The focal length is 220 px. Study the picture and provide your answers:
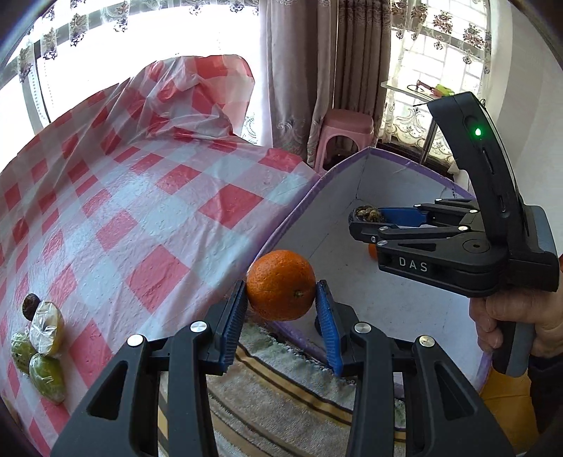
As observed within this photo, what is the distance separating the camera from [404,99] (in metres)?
1.276

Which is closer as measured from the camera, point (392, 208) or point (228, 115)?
point (392, 208)

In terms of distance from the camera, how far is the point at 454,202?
152 mm

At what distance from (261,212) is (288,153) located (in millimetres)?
123

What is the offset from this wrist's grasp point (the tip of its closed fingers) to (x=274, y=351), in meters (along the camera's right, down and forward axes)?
(-0.007, 0.064, 0.032)

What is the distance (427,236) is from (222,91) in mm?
386

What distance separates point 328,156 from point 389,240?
1275 mm

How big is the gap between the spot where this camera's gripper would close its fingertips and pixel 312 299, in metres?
0.022

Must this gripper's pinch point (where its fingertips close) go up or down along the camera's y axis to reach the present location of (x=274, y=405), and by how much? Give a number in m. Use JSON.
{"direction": "down", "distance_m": 0.079}

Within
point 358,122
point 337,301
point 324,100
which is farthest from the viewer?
point 358,122

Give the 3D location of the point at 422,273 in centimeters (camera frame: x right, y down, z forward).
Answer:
(7.9, 2.3, 10.3)

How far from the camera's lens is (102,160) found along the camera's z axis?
0.363 meters

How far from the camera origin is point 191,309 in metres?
0.160

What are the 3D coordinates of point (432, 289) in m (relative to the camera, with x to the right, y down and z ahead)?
(0.239, 0.089, 0.278)

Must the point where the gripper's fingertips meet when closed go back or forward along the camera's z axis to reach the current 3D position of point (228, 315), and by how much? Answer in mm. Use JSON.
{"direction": "back", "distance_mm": 45}

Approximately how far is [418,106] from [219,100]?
5.502ft

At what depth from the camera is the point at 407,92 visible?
2.521ft

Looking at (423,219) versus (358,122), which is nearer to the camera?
(423,219)

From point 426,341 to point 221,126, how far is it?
377 millimetres

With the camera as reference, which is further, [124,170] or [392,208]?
[124,170]

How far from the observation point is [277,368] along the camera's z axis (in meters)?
0.142

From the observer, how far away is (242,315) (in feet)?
0.338

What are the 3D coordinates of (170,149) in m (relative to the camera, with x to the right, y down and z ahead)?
(-0.209, -0.156, 0.343)

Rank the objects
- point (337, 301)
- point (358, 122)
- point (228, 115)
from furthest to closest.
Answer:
1. point (358, 122)
2. point (228, 115)
3. point (337, 301)

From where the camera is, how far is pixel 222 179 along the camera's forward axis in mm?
272

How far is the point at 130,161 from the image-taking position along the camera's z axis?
1.100ft

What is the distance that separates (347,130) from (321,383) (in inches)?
44.79
